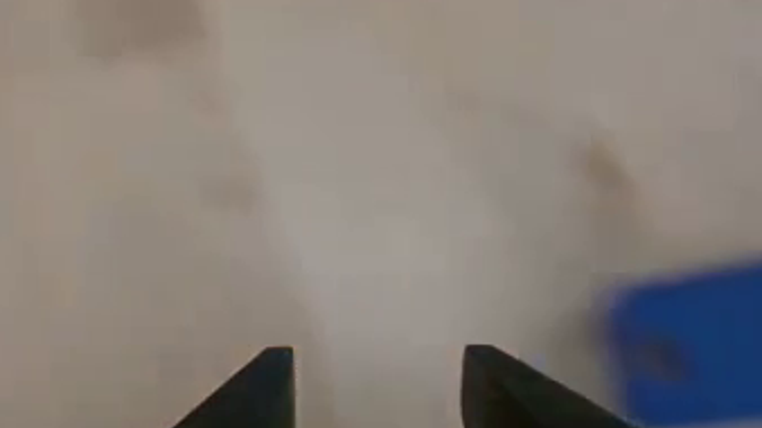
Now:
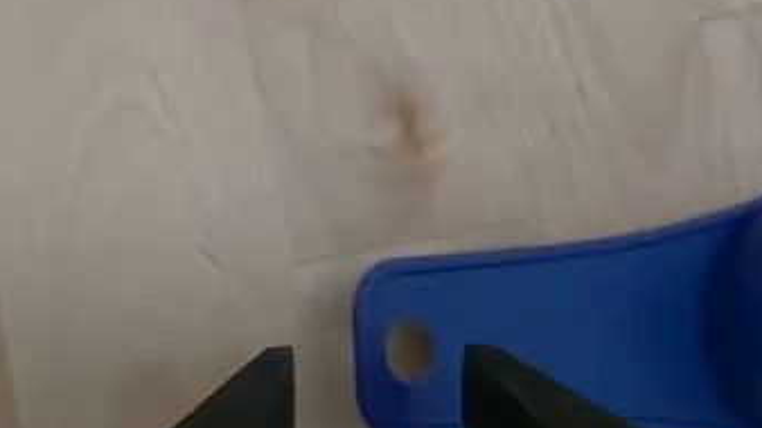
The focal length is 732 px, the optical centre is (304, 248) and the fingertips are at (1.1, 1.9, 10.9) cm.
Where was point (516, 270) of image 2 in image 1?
[736, 279]
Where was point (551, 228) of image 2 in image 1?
[760, 242]
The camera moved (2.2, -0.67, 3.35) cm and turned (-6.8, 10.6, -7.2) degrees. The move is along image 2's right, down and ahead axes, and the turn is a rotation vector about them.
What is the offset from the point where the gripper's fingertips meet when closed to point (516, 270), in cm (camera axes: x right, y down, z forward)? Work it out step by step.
Match in image 1: (736, 279)
Lens distortion: too large to triangulate
Depth ≈ 12.8 cm
Right of the camera = (x − centre x) × depth / focal length = (516 − 304) × 12.8 / 732 = 3.7 cm
Down from the camera = (y − centre y) × depth / focal length = (270 − 248) × 12.8 / 732 = 0.4 cm
Offset = (right, down, depth) − fingertips = (3.7, 0.4, 12.8) − (1.1, 1.9, 10.9) = (2.6, -1.5, 1.9) cm
Between the fingers? no
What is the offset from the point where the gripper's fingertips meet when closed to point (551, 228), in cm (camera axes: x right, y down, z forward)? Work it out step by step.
Match in image 1: (760, 242)
Lens distortion: too large to triangulate
Depth ≈ 13.6 cm
Right of the camera = (x − centre x) × depth / focal length = (551 − 304) × 13.6 / 732 = 4.6 cm
Down from the camera = (y − centre y) × depth / focal length = (228 − 248) × 13.6 / 732 = -0.4 cm
Offset = (right, down, depth) − fingertips = (4.6, -0.4, 13.6) − (1.1, 1.9, 10.9) = (3.5, -2.3, 2.7) cm
Between the fingers? no
